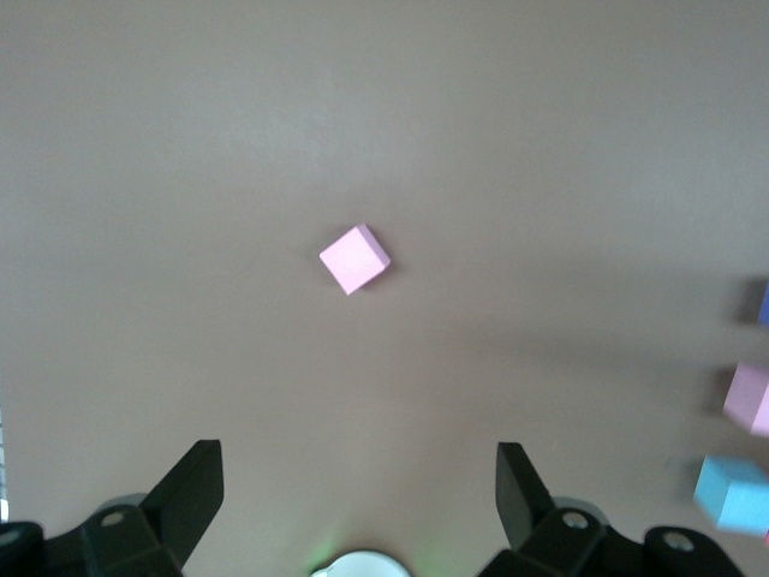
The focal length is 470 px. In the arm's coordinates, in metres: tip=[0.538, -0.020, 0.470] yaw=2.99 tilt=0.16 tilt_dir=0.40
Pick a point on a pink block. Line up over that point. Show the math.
Pink block: pixel (356, 257)
Spot straight below the gripper: (427, 279)
Error right in the picture ≈ -0.085 m
Error up in the picture ≈ 0.037 m
Picture right, in the arm's axes = (cos(yaw), sin(yaw)) = (cos(2.99), sin(2.99)) = (-0.989, 0.151)
Picture up, in the arm's axes = (-sin(yaw), cos(yaw)) = (-0.151, -0.989)
Move = error right × picture right + error up × picture up = -0.085 × (-0.989, 0.151) + 0.037 × (-0.151, -0.989) = (0.078, -0.049) m
New position = tip + move = (0.538, -0.020) + (0.078, -0.049) = (0.616, -0.069) m
Length of the move = √(0.078² + (-0.049)²) = 0.092 m
Lined up already (within 0.02 m)? 0.092 ≥ 0.02, so no
